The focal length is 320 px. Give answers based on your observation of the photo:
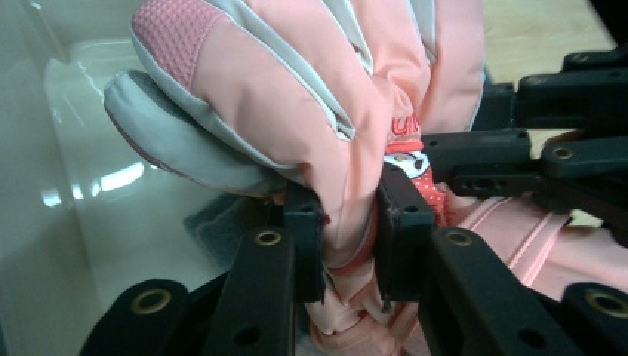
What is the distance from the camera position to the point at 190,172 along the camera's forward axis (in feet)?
0.271

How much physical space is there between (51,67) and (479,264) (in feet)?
0.653

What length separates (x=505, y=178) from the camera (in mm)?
89

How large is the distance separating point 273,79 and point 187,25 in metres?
0.022

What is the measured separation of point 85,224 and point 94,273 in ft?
0.073

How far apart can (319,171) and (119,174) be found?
0.402 feet

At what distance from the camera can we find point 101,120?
16.0cm

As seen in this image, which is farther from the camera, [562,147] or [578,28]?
[578,28]

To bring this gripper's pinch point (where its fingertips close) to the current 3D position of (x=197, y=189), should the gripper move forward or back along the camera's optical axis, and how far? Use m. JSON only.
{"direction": "forward", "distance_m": 0.052}

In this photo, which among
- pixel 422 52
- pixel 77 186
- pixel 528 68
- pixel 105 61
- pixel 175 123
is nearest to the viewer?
pixel 175 123

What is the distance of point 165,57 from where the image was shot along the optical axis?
70 mm

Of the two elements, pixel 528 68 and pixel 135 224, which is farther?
pixel 528 68

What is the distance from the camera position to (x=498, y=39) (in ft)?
1.129

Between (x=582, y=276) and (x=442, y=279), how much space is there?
0.043m

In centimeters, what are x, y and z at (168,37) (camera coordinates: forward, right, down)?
(6.9, -3.2, -3.0)

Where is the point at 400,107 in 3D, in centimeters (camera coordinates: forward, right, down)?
(10.0, 2.7, -2.2)

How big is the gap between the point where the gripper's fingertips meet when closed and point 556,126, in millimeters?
92

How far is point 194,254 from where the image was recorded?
0.512 feet

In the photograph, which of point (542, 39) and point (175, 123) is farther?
point (542, 39)

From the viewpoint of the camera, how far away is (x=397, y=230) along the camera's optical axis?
0.242 feet

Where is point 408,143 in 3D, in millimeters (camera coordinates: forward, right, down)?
(95, 28, -10)

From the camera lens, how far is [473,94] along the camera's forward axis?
0.102m

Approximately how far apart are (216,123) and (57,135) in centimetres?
12.3

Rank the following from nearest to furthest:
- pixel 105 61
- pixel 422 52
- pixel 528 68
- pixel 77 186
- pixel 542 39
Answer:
pixel 422 52
pixel 77 186
pixel 105 61
pixel 528 68
pixel 542 39

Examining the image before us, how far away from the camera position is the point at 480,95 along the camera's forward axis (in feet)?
0.371

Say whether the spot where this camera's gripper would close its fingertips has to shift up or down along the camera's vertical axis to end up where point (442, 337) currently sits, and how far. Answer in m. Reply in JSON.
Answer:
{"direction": "down", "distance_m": 0.027}

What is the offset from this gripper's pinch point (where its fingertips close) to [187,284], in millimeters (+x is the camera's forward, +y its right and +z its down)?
(37, -69, 42)
